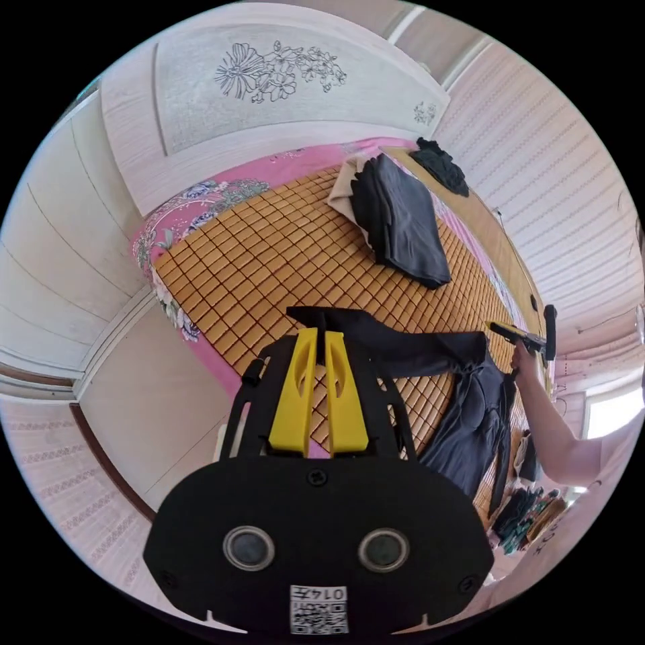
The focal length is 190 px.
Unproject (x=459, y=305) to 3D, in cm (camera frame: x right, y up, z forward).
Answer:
(47.2, 8.4, 55.7)

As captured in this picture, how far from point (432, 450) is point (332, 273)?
0.52 m

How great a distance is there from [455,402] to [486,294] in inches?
22.42

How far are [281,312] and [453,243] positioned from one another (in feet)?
2.61

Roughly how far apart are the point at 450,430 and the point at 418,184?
0.77 m

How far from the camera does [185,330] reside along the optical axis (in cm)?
31.9

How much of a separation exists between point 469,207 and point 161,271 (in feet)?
5.51

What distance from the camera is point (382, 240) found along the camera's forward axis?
1.328 ft

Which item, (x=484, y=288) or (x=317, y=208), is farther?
(x=484, y=288)

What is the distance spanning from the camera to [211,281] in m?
0.34

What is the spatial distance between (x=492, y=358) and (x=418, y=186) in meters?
0.70

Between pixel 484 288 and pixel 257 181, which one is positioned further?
pixel 484 288

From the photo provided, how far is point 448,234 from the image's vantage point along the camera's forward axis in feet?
2.21

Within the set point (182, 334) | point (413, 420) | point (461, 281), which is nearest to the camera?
point (182, 334)

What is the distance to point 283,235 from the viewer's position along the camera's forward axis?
0.41 metres

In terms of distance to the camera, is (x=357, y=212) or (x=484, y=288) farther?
(x=484, y=288)

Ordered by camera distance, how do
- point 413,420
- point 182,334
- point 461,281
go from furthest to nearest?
point 461,281 → point 413,420 → point 182,334

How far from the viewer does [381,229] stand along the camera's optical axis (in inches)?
15.83

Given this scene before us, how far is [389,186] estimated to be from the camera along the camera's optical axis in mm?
402

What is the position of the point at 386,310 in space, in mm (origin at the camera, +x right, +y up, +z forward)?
(151, 46, 443)

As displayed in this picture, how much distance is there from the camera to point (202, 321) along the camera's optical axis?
1.027 ft

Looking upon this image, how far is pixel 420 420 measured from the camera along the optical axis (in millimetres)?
402

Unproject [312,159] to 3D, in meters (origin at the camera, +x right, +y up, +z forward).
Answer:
(-0.045, 0.625, 0.528)
